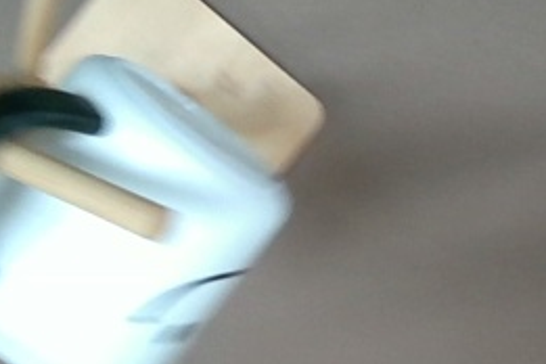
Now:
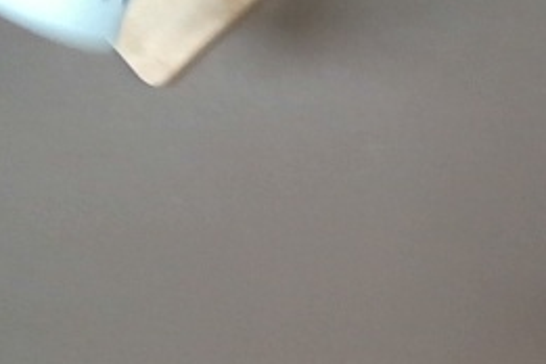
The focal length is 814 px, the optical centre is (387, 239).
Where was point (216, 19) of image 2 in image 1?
hidden
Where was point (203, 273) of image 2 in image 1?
out of view
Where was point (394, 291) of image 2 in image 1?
out of view
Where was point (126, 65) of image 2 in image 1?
hidden
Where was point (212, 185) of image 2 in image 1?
out of view
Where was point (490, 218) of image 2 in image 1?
out of view
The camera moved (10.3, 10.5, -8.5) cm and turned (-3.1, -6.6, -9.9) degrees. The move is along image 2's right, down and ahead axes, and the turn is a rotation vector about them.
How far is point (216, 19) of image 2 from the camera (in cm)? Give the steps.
Match in image 1: hidden, so can't triangulate
Depth ~ 62.5 cm
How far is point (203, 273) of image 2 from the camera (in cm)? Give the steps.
Match in image 1: out of view, so can't triangulate
Depth ~ 67.0 cm
